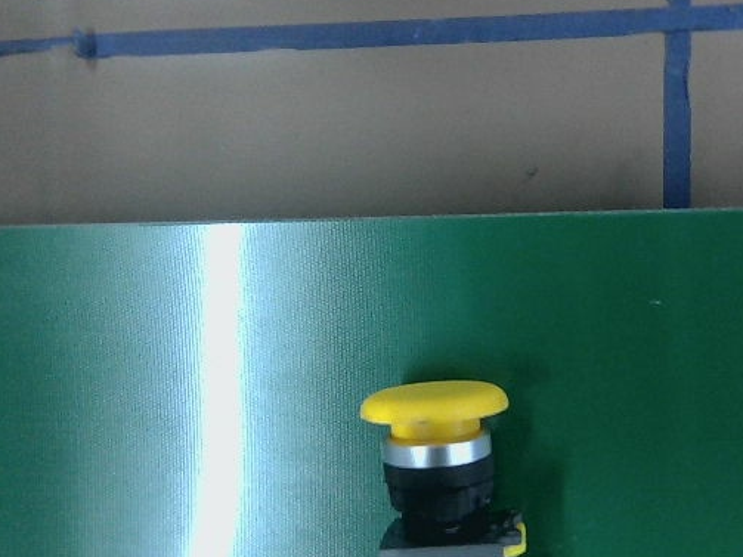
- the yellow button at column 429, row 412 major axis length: 4 cm
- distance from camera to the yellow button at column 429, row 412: 18 cm
